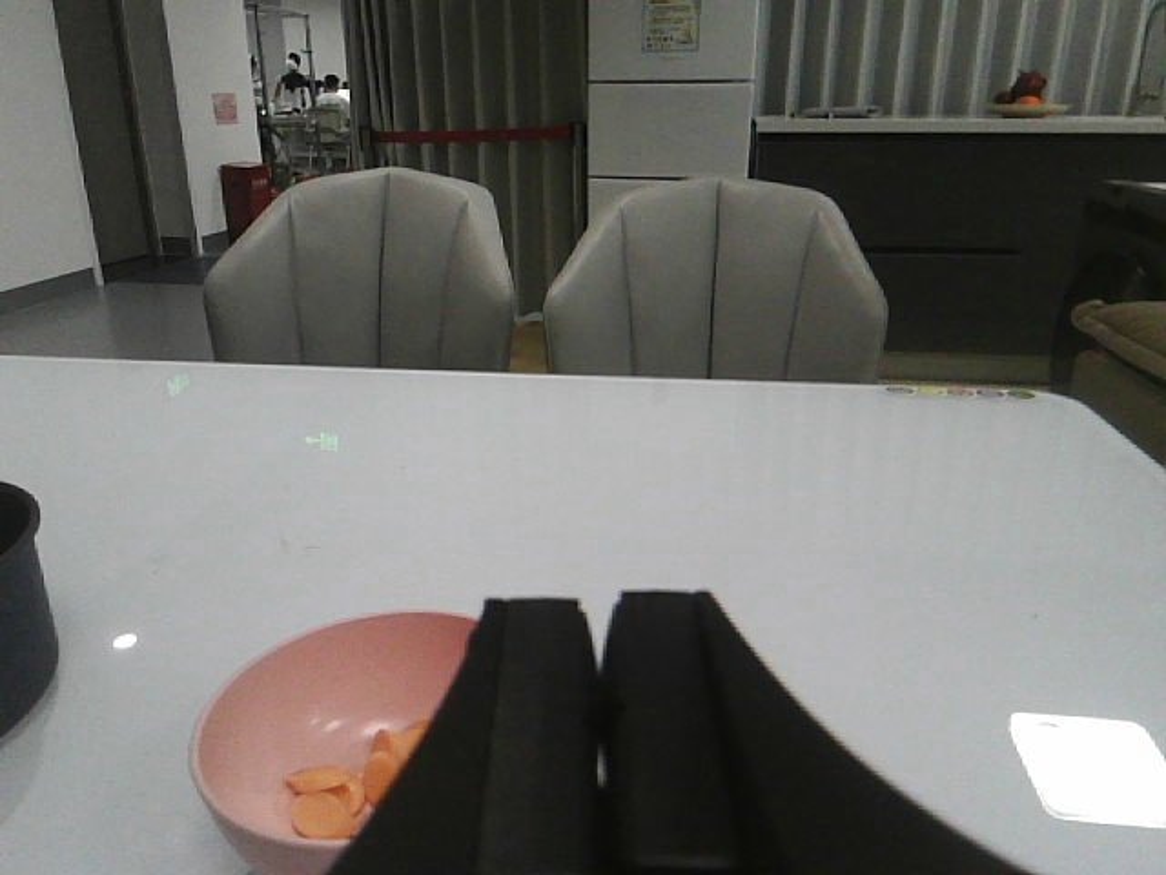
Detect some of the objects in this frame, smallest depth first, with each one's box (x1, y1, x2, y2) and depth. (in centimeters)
orange carrot slice: [292, 791, 355, 839]; 35.1 cm
orange carrot slice: [326, 777, 366, 817]; 36.6 cm
orange carrot slice: [286, 766, 353, 795]; 36.7 cm
pink bowl: [189, 612, 474, 875]; 39.1 cm
gray chair: [543, 179, 887, 383]; 133.9 cm
brown couch: [1069, 301, 1166, 465]; 143.2 cm
gray chair: [204, 168, 516, 370]; 144.7 cm

